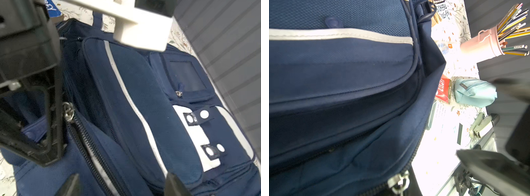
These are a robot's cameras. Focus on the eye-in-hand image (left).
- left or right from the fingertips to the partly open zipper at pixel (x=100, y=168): Left.
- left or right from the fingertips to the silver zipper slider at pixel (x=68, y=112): Left.
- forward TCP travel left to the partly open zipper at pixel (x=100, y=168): 0.028 metres.
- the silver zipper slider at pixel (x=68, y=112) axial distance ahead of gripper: 0.040 metres.
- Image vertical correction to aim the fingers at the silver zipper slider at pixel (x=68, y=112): Up.
